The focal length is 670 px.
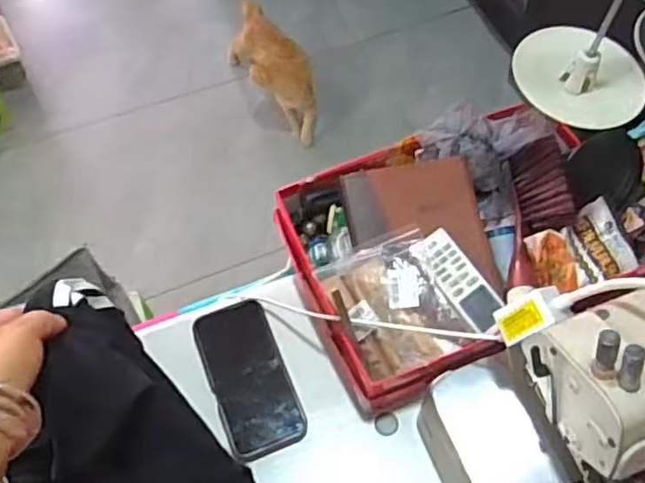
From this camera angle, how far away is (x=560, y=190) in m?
0.697

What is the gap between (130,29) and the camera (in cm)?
220.6

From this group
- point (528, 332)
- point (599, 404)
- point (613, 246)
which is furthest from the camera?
point (613, 246)

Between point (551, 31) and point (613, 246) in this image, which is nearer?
point (551, 31)

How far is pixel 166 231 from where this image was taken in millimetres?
1687

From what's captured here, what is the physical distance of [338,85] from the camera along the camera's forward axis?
1.694 metres

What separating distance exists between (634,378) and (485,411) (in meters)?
0.181

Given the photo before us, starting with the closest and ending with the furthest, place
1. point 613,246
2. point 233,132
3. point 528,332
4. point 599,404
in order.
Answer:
point 599,404
point 528,332
point 613,246
point 233,132

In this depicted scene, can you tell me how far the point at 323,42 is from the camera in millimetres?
1823

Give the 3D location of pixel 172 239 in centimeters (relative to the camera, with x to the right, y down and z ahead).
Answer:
(-37.1, -0.5, 167.5)

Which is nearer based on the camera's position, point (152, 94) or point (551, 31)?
point (551, 31)

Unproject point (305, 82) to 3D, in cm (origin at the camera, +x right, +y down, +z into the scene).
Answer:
(-4.2, -39.9, 167.8)

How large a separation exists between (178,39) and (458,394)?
1645mm

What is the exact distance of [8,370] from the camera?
42.7cm

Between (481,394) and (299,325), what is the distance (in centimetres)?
22.1

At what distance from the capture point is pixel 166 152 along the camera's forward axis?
67.44 inches

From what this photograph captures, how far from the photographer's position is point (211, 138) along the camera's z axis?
5.400 feet

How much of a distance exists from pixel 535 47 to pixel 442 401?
347 millimetres

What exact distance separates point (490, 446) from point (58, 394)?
14.38 inches

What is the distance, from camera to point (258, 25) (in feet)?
5.597

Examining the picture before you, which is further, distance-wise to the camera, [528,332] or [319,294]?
[319,294]

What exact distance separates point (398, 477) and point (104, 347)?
338mm

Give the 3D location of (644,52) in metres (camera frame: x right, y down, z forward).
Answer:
(0.307, -0.181, 0.618)
